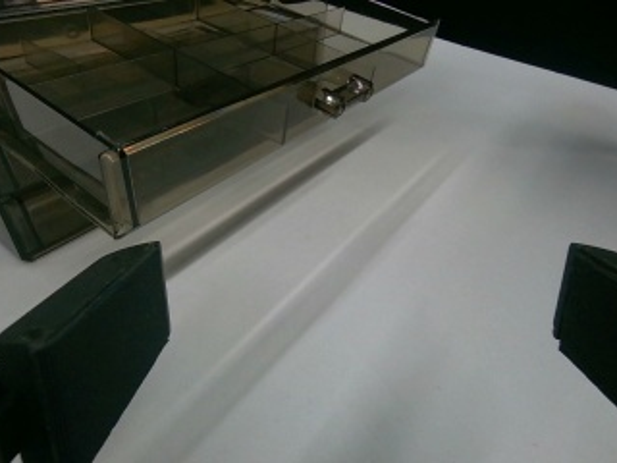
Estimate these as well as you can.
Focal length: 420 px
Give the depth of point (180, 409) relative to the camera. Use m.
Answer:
Around 0.159 m.
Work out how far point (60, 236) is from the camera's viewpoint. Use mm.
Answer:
The camera is 211 mm from point (60, 236).
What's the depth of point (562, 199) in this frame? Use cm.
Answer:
Estimated at 29.4 cm.
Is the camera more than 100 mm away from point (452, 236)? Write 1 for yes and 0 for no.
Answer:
1
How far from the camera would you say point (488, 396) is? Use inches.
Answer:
It's 6.8 in away.
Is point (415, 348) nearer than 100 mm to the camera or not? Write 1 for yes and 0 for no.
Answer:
0
